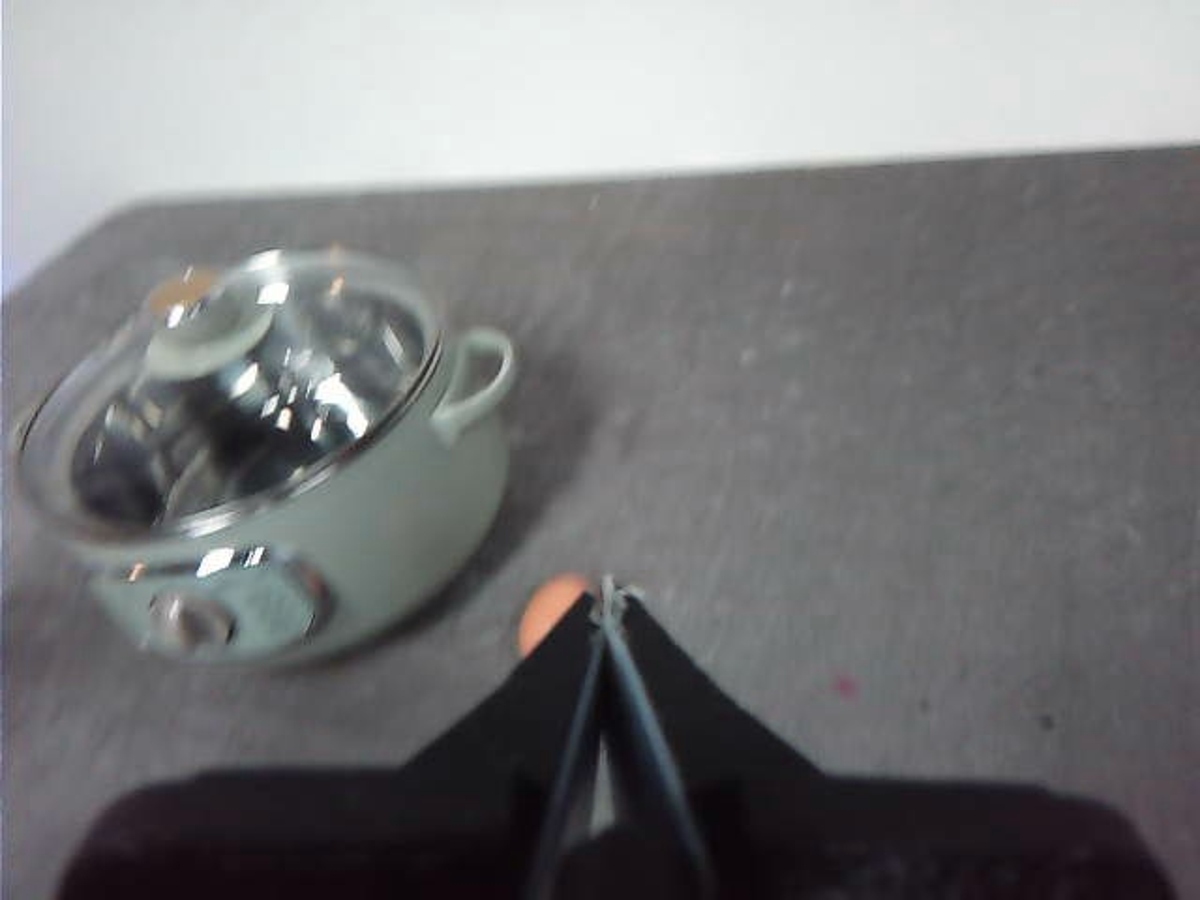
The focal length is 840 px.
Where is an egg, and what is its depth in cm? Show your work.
Pixel: (555, 589)
Endpoints: (517, 636), (581, 575)
Apparent size = √((581 − 517)² + (636 − 575)²) = 88 px
Actual size ≈ 4.6 cm
Distance from the camera = focal length × actual size / apparent size = 840 × 4.6 / 88 = 43.9 cm
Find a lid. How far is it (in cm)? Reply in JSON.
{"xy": [248, 375], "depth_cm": 53.5}
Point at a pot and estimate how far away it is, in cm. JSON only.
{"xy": [269, 497], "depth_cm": 39.1}
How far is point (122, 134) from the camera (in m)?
0.959
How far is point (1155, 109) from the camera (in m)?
0.650
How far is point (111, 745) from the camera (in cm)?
47.5
